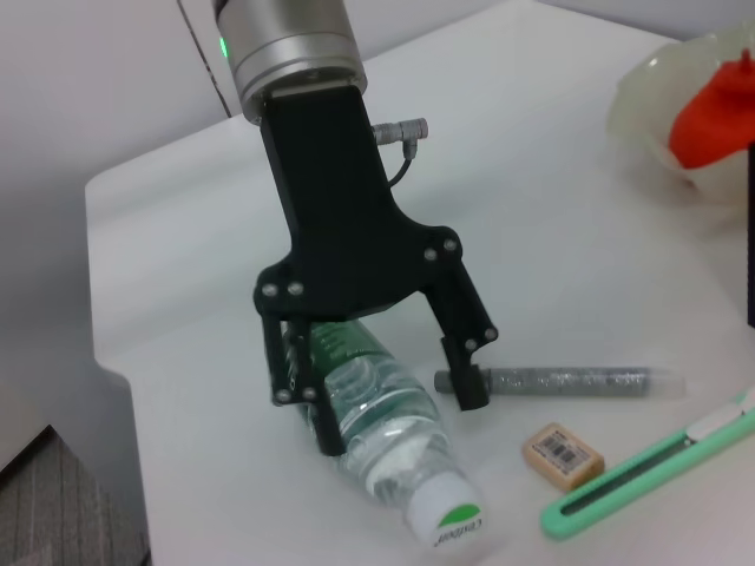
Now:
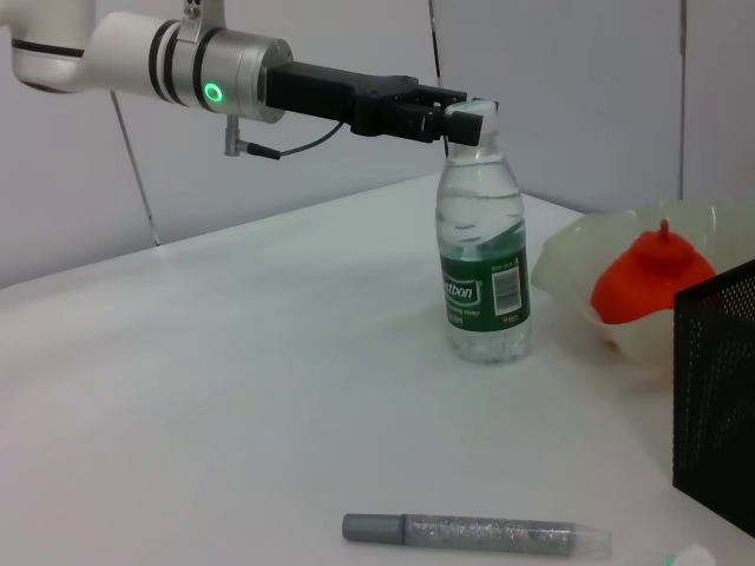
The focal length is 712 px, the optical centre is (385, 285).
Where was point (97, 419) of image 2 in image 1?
[205, 296]
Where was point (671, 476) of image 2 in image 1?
[746, 316]
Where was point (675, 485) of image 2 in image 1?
[749, 323]
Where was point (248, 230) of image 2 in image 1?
hidden
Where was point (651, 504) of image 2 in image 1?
[726, 343]
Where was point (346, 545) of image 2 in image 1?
[440, 396]
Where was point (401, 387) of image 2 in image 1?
[479, 247]
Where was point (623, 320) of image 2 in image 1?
[703, 162]
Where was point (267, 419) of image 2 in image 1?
hidden
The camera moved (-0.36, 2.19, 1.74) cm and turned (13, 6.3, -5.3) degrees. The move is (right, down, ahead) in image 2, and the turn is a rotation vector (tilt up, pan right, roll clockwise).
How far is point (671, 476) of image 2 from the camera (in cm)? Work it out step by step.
Match in image 1: (746, 316)
Lens distortion: small
Corrected for the turn = (746, 316) rotated by (-13, -6.3, 5.3) degrees = (653, 507)
Parallax in y = 507 - 476 = 31 px
Pixels from centre = 507 - 285 = 222 px
Depth = (focal length · move down - pixels from centre · move ahead) / parallax = (712 · 2.19 - 222 · 1.74) / 31 = (1559.28 - 386.28) / 31 = 1173 / 31 = 37.8 cm
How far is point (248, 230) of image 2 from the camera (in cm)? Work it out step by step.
Match in image 1: hidden, so can't triangulate
Depth by eye ≈ 87.8 cm
